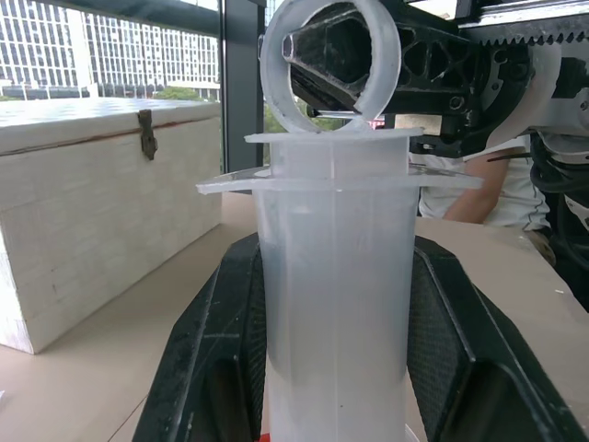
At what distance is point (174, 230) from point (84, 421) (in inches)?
9.16

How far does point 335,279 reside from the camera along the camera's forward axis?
7.5cm

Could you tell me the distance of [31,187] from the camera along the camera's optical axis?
259 mm

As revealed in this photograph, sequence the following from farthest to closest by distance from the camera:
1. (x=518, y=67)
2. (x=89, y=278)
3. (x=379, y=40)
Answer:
(x=89, y=278) → (x=518, y=67) → (x=379, y=40)

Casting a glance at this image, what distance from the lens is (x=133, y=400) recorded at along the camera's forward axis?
0.24 m

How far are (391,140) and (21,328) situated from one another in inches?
12.67

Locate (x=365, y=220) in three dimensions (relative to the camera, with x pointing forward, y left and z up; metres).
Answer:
(0.072, -0.014, 0.000)

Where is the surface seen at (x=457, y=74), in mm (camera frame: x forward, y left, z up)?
(125, -56, 50)

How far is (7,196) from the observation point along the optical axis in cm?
24.5

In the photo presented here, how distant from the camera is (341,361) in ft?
0.26

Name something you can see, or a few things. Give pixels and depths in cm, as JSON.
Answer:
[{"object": "barrel", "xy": [337, 305], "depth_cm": 7.6}]

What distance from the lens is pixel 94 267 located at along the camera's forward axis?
1.066ft

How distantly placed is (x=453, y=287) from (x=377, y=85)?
4.4 cm

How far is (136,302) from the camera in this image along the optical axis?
353 mm

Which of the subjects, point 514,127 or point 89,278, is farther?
point 89,278

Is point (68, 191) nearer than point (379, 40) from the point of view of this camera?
No

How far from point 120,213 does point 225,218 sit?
0.23 metres

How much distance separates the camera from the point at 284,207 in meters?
0.07
